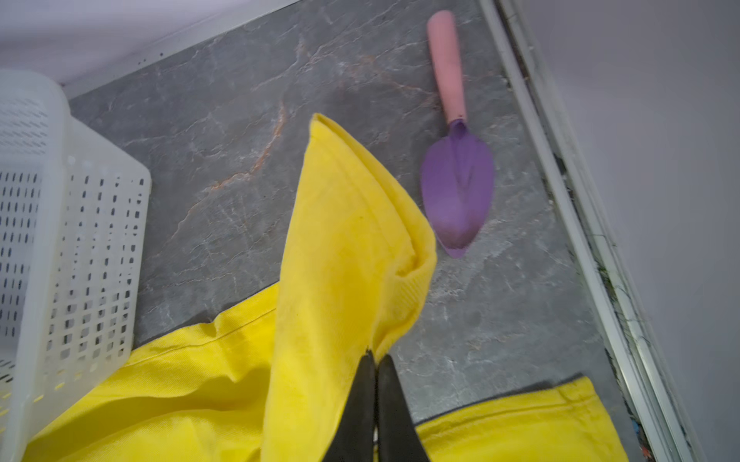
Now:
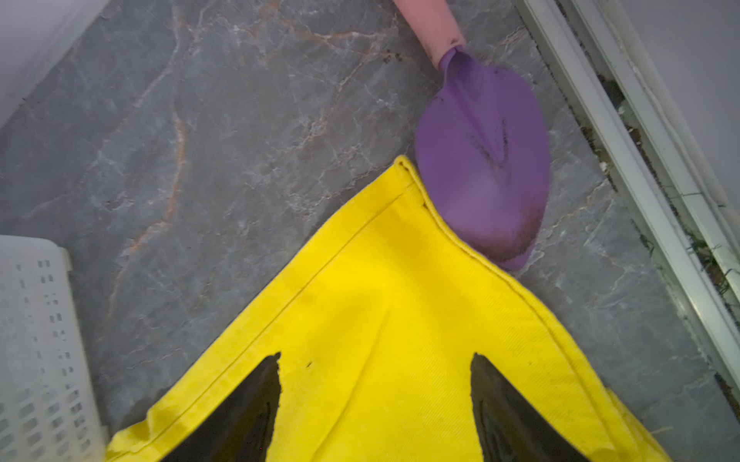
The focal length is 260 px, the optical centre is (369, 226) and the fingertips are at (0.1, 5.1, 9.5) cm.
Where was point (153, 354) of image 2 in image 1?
[204, 274]
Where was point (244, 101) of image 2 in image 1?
[336, 108]
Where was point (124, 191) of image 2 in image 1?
[221, 144]
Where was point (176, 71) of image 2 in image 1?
[291, 76]
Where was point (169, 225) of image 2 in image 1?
[252, 177]
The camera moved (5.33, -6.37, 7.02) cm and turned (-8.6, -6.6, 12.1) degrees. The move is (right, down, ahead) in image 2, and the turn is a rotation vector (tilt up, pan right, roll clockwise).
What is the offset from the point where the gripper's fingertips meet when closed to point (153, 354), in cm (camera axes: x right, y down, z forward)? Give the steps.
Same point in image 1: (204, 274)
Lens distortion: small
Corrected for the turn = (204, 274) rotated by (8.6, 6.6, -12.1) degrees = (255, 261)
Parallax in x = 255 − 153 = 102 px
Pixels from centre = 255 − 369 = -114 px
Depth = (focal length × move right − pixels from centre × move ahead) ÷ parallax = (260 × 5.33 − (-114) × 7.02) ÷ 102 = (1385.8 − (-800.28)) ÷ 102 = 2186.08 ÷ 102 = 21.4 cm
Right of the camera ≈ -17.9 cm
Down from the camera ≈ 9.9 cm
Offset = (right, down, depth) − fingertips = (-17.9, 9.9, 21.4) − (0.1, 5.1, 9.5) = (-18.0, 4.8, 11.9) cm
Between the fingers? no
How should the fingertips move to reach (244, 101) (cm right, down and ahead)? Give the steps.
Same point in image 1: (336, 108)
Lens distortion: small
Corrected for the turn = (336, 108) rotated by (8.6, 6.6, -12.1) degrees = (335, 67)
Parallax in x = 335 − 244 = 91 px
Pixels from centre = 335 − 369 = -34 px
Depth = (focal length × move right − pixels from centre × move ahead) ÷ parallax = (260 × 5.33 − (-34) × 7.02) ÷ 91 = (1385.8 − (-238.68)) ÷ 91 = 1624.48 ÷ 91 = 17.9 cm
Right of the camera ≈ -8.7 cm
Down from the camera ≈ -8.1 cm
Offset = (right, down, depth) − fingertips = (-8.7, -8.1, 17.9) − (0.1, 5.1, 9.5) = (-8.8, -13.2, 8.4) cm
Between the fingers? no
